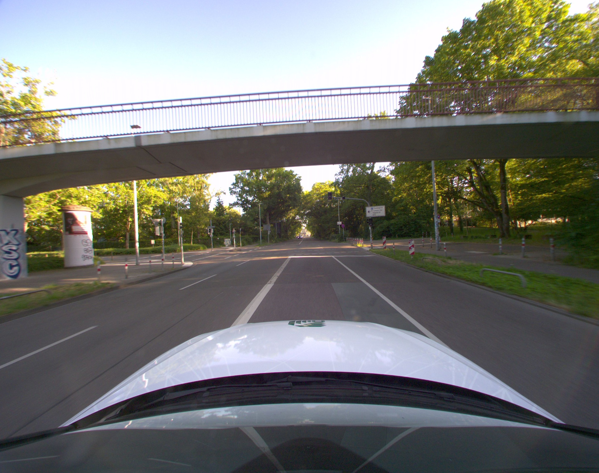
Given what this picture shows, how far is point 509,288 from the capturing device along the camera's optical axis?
19.0 ft

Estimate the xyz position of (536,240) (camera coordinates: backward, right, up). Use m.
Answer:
(-16.58, 17.24, -0.37)

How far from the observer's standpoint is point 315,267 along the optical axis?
10.8 m

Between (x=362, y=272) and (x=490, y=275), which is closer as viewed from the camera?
(x=490, y=275)

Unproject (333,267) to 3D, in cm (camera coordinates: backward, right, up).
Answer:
(-1051, 139, -151)

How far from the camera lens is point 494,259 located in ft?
35.2

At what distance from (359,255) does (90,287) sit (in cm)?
1434

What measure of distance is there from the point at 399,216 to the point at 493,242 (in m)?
22.8

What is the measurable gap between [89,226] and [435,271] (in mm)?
20961

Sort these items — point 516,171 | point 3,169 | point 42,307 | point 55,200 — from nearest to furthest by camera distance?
point 42,307 → point 3,169 → point 55,200 → point 516,171

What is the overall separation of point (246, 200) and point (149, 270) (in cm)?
4741

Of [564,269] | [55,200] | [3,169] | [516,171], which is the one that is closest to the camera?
[564,269]

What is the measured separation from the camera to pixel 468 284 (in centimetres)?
670

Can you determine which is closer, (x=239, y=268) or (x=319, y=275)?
(x=319, y=275)

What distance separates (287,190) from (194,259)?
33.9 meters

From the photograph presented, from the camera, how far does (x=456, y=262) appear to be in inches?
402

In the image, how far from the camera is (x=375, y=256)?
15.4 meters

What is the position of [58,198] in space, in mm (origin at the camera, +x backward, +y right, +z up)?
(-16211, -17759, 2617)

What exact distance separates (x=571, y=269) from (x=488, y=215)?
2904 cm

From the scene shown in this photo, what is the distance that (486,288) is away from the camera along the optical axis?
6.07 meters

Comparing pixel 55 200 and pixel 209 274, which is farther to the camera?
pixel 55 200

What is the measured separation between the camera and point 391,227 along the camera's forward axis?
128 feet

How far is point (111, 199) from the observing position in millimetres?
34182
